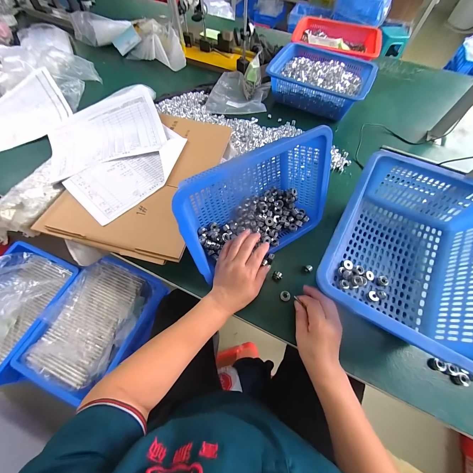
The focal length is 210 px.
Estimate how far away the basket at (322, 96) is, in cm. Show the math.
Edge pixels: (266, 68), (366, 95)
Real span ≈ 35.2 cm
Apparent span = √((366 − 266)² + (95 − 68)²) = 104 px
Depth = focal length × real span ÷ apparent span = 210 × 35.2 ÷ 104 = 71.1 cm
